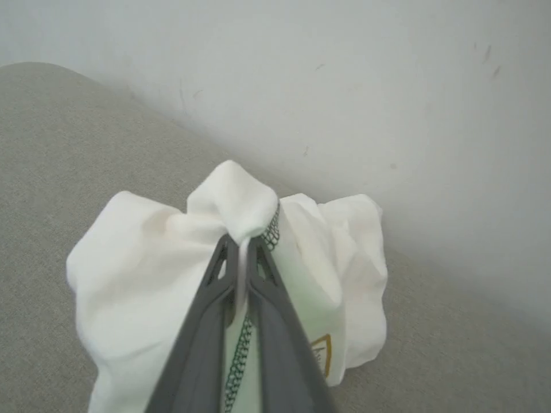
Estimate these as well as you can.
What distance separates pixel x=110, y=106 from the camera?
39.3 centimeters
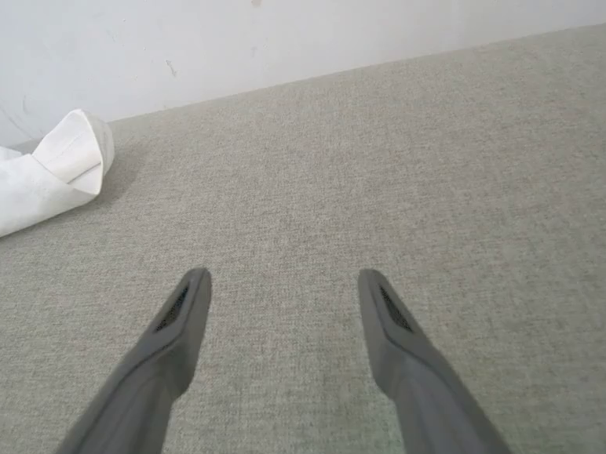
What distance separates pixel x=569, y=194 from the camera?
17.1 centimeters
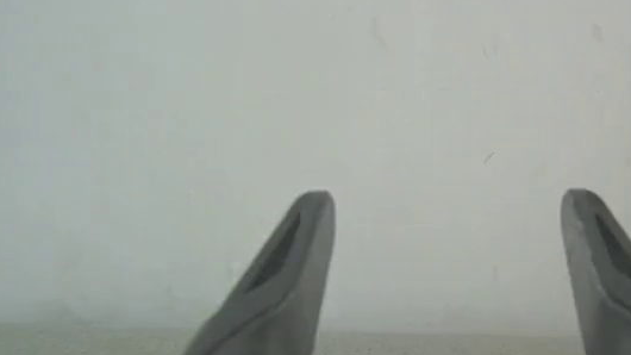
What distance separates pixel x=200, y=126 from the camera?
53.7 centimeters
